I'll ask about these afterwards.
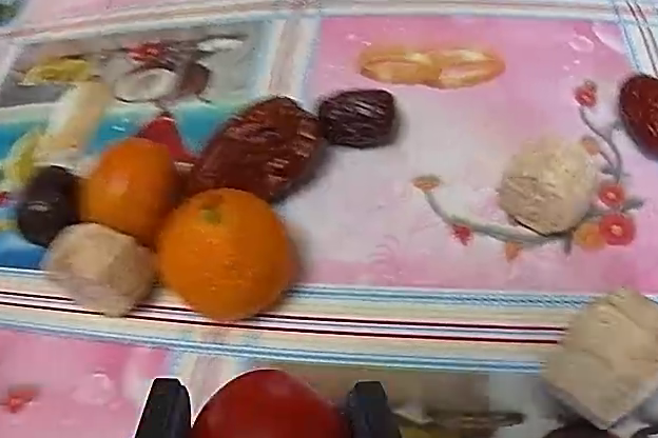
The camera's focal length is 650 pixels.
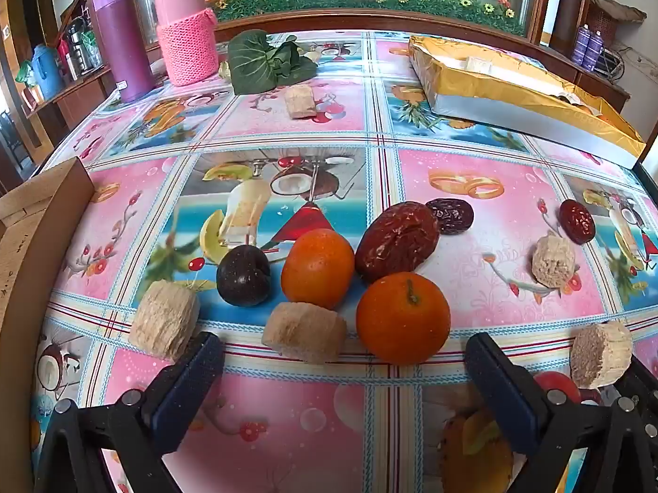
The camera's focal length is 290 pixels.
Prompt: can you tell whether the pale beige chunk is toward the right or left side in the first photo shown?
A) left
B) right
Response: B) right

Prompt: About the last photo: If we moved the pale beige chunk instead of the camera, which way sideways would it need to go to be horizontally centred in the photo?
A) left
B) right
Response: B) right

